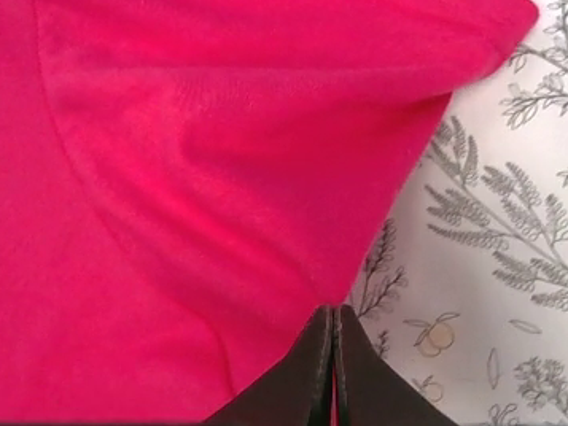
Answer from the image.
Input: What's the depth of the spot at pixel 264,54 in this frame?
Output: 23.3 centimeters.
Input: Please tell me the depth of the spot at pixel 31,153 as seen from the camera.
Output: 25.4 centimeters.
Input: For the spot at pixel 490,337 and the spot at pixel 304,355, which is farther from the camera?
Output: The spot at pixel 490,337.
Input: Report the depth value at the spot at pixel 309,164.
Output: 21.9 centimeters.
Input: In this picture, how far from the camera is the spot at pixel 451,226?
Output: 21.9 centimeters.
